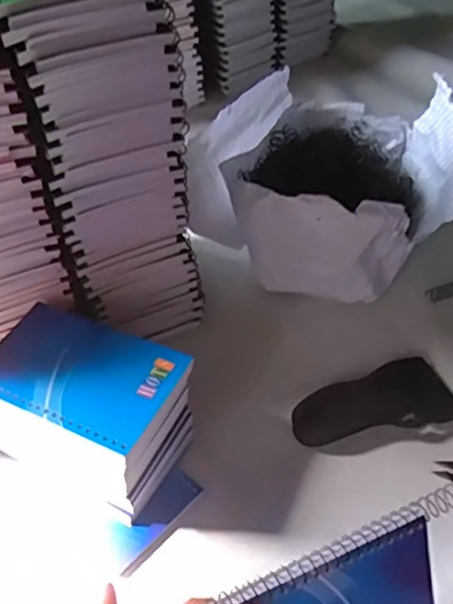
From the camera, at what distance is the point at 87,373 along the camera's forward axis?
368 mm

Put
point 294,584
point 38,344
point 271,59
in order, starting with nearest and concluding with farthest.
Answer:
point 294,584, point 38,344, point 271,59

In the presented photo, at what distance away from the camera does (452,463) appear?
40.2 cm

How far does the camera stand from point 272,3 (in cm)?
77.0

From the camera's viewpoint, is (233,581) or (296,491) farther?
(296,491)

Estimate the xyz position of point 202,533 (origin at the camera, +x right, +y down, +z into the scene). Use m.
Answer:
(-0.016, 0.155, 0.380)

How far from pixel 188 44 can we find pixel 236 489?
56.0 centimetres

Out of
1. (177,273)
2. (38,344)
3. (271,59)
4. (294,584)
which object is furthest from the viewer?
(271,59)

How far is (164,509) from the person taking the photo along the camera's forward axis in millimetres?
388

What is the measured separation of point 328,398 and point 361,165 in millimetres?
249

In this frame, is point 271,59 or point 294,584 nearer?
point 294,584

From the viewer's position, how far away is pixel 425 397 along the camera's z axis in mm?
432

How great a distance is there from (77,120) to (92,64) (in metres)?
0.034

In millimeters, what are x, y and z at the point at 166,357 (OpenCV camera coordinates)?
(-39, 36, 374)

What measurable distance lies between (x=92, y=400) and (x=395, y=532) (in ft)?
0.621

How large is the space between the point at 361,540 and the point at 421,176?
1.218ft

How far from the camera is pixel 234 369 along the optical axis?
1.710ft

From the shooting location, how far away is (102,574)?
36.3 cm

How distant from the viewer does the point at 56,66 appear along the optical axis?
32.2cm

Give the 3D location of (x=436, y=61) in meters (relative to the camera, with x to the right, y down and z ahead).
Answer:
(0.272, -0.311, 0.771)

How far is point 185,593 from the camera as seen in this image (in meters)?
0.352

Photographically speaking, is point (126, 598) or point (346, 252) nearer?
point (126, 598)

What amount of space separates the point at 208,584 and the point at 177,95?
30.8 cm
